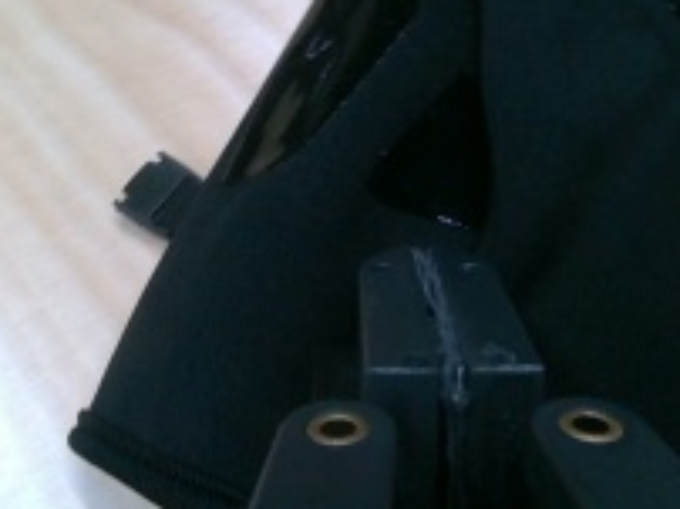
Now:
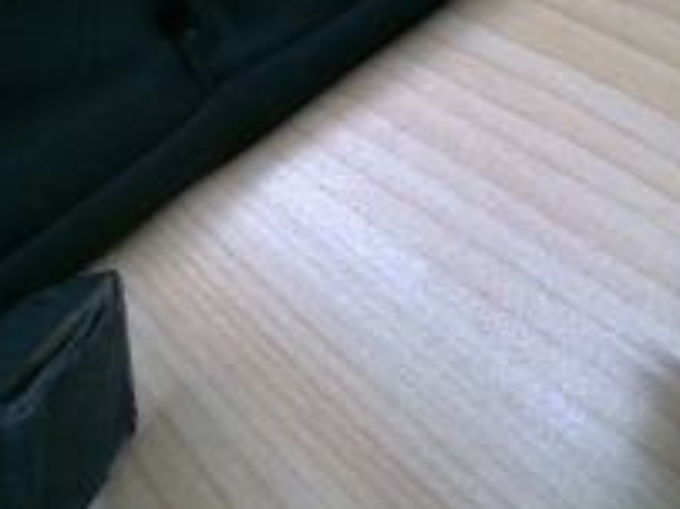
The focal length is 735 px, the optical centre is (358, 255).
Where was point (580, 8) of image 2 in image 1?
hidden
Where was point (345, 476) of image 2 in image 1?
out of view
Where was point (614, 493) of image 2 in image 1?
out of view
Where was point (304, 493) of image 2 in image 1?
out of view
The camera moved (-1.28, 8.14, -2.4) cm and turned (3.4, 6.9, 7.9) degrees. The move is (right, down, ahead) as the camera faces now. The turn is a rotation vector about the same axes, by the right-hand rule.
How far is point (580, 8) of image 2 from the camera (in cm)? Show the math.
Same point in image 1: hidden, so can't triangulate
Estimated depth: about 14.1 cm
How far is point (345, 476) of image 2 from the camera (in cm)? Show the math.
Same point in image 1: out of view, so can't triangulate
Estimated depth: about 9.9 cm
